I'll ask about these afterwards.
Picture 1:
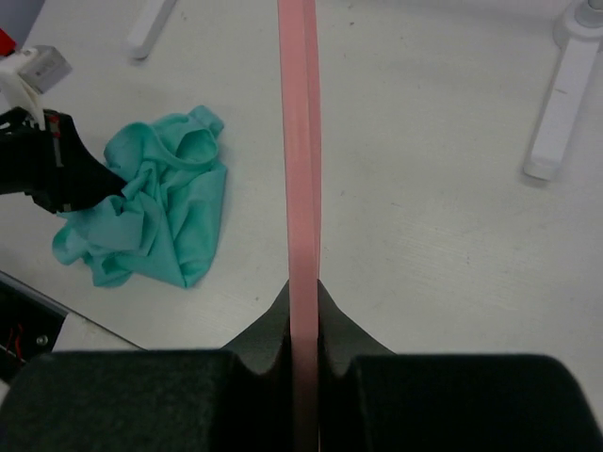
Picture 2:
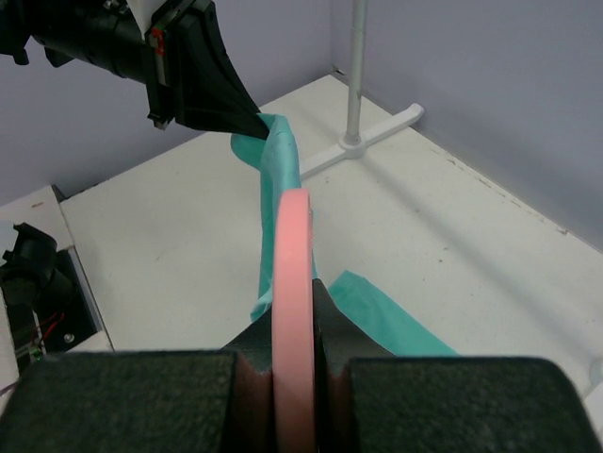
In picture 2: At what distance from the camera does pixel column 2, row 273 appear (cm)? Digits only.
48.0
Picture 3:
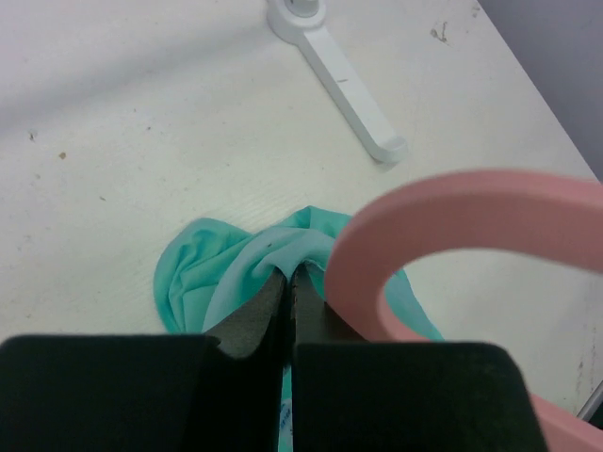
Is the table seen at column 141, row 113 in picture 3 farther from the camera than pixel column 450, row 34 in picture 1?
Nope.
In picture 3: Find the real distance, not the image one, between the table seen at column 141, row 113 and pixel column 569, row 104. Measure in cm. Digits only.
55.3
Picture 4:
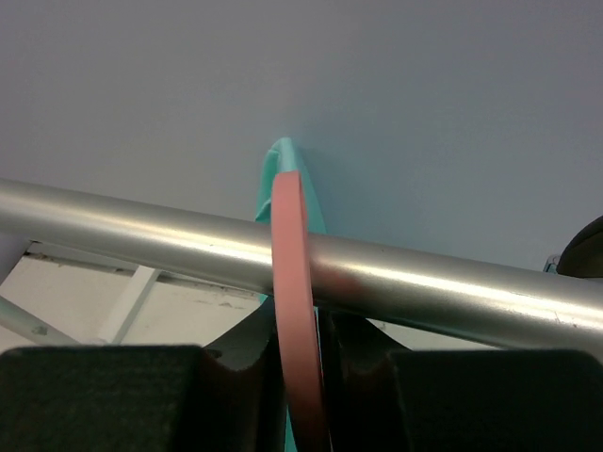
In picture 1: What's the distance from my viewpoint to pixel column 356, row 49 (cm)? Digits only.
47.7
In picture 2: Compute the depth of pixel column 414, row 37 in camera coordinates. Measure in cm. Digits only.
73.3
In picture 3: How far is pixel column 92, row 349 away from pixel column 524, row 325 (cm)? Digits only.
45.7
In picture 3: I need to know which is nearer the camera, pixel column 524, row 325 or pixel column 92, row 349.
pixel column 92, row 349
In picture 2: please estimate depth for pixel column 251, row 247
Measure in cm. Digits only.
64.9
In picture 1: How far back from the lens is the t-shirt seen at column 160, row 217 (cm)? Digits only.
45.1
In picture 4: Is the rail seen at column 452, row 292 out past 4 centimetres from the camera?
Yep.
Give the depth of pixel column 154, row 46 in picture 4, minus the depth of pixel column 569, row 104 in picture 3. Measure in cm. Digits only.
-21.9
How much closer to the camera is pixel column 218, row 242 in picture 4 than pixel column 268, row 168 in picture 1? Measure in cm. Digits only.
35.6
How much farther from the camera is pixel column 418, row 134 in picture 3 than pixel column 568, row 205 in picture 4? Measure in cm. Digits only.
9.3
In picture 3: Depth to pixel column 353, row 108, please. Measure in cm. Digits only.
37.1
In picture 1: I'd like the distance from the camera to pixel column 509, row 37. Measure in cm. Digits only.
42.9
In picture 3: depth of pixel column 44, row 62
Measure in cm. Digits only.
30.8
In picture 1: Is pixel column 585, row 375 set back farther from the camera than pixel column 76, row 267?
Nope.
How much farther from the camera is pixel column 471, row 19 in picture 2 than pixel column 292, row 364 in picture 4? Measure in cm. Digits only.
53.5
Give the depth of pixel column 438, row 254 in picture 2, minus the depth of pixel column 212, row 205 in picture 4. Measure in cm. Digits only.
15.3
